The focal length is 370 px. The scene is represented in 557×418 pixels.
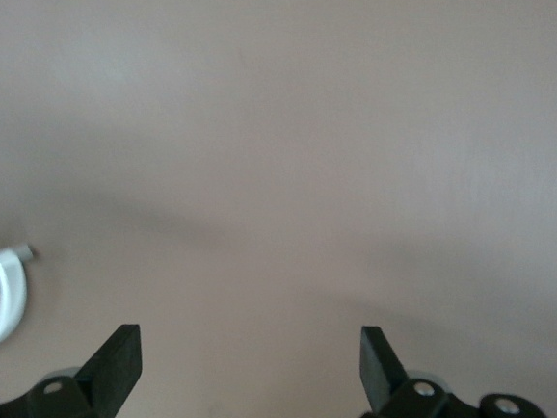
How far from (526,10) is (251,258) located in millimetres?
358

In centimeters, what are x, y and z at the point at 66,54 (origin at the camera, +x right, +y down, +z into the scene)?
(-21.5, -15.7, 37.1)

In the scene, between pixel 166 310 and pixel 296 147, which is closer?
pixel 296 147

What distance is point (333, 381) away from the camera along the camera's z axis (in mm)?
411

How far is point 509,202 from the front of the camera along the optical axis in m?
0.377

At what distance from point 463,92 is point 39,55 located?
16.72 inches

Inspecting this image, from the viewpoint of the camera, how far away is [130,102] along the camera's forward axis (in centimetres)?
37.5

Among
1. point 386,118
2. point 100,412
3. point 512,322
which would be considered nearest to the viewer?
point 100,412

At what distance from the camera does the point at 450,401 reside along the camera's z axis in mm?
103

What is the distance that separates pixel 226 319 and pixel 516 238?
1.025 ft

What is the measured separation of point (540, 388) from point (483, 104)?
309mm

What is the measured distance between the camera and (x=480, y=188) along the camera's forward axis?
0.376 meters

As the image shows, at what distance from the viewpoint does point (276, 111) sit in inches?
14.63

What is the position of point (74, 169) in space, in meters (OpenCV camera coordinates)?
(-0.214, -0.041, 0.387)

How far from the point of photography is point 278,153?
0.377 metres

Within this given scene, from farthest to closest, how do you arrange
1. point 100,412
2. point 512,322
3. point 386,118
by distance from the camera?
point 512,322, point 386,118, point 100,412

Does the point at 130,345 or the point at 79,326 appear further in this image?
the point at 79,326

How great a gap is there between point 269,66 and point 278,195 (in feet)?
0.421

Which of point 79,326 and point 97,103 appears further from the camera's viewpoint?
point 79,326

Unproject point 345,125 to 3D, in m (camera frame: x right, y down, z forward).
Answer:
(0.066, -0.083, 0.371)

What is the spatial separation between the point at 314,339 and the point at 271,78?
277 mm

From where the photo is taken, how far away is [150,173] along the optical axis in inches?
15.15

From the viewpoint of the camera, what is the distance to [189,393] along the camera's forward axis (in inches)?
16.52
